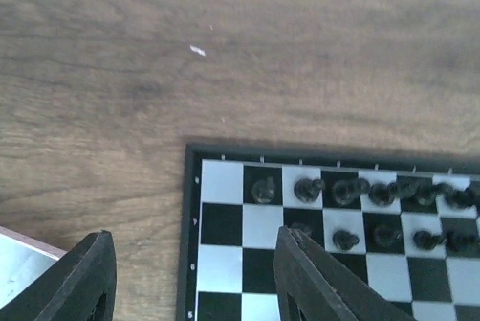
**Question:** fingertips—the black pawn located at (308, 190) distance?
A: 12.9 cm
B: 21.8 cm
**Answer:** B

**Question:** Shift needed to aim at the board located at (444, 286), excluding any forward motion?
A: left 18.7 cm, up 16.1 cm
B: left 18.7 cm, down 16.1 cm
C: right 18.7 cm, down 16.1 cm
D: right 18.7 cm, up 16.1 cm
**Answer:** C

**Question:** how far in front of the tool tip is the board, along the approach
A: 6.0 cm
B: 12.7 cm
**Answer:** B

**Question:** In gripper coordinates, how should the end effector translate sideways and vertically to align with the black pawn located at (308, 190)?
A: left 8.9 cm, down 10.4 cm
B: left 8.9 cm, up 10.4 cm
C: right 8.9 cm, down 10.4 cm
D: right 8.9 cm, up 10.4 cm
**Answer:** C

